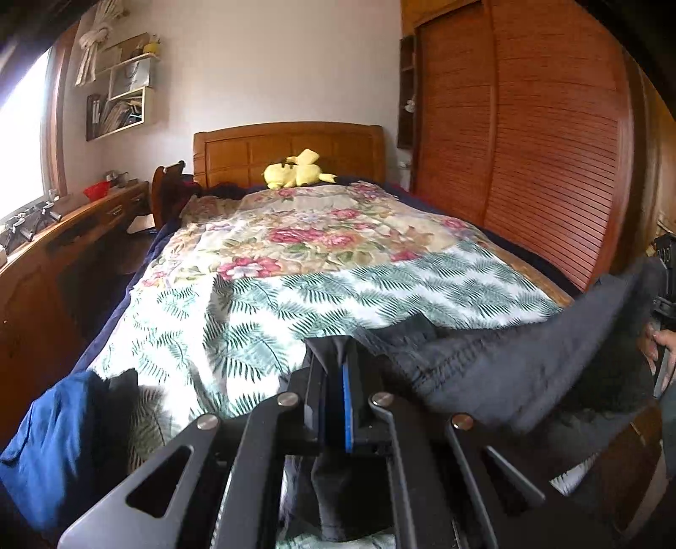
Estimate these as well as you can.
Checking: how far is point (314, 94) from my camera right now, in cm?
It's about 162.3cm away.
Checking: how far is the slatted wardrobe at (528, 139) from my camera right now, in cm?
It's about 75.3cm away.
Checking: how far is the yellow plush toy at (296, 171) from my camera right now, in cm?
It's about 162.9cm away.
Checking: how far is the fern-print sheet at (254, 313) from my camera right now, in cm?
It's about 59.1cm away.
